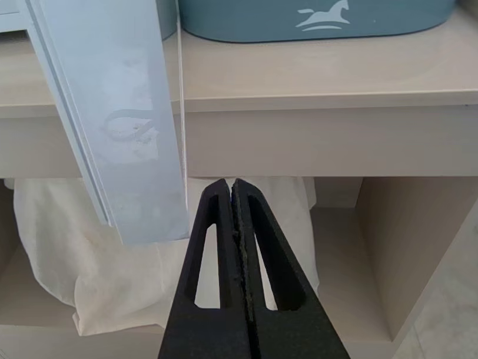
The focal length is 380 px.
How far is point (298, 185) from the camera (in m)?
0.612
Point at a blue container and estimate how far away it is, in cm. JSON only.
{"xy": [238, 21], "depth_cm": 42.1}
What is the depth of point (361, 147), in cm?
38.6
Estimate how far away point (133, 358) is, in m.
0.834
